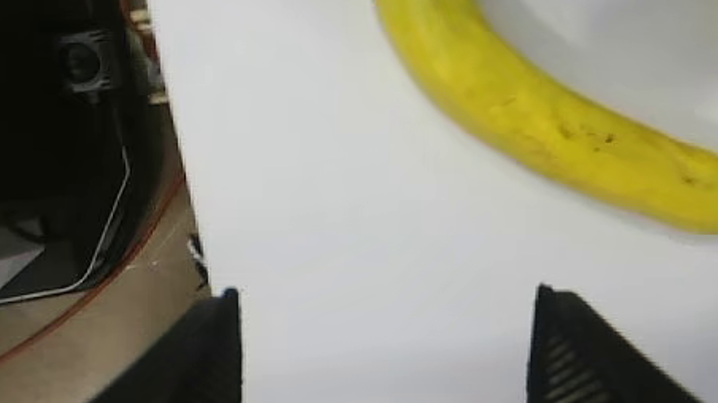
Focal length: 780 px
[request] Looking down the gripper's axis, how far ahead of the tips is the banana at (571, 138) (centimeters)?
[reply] 18.8 cm
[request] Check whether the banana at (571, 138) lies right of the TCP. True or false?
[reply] true
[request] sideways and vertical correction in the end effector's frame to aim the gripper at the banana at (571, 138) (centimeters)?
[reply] right: 7.8 cm, down: 4.0 cm
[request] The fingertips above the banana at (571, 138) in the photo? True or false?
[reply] false
